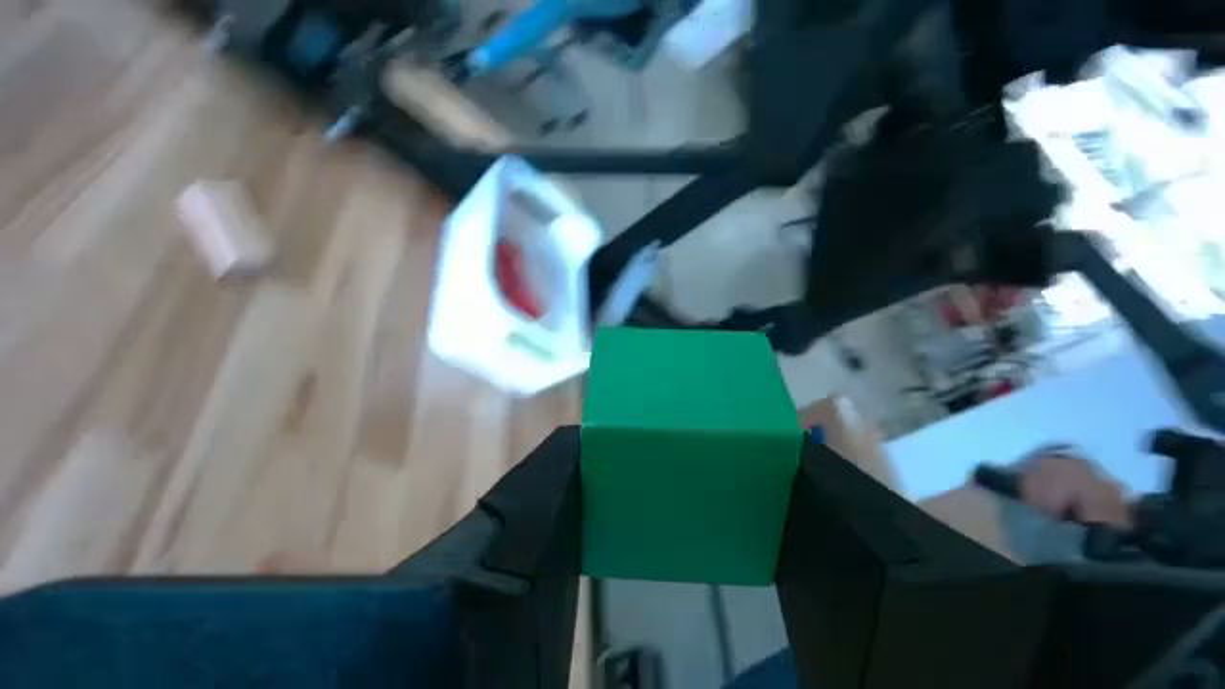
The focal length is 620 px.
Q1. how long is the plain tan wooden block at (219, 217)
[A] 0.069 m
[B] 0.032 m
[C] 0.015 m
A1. [A]

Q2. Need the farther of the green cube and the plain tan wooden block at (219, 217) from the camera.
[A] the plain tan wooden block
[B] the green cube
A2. [A]

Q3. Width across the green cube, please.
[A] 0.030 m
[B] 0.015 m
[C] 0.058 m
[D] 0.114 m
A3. [A]

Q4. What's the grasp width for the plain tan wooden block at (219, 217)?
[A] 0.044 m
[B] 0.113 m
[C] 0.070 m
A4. [A]

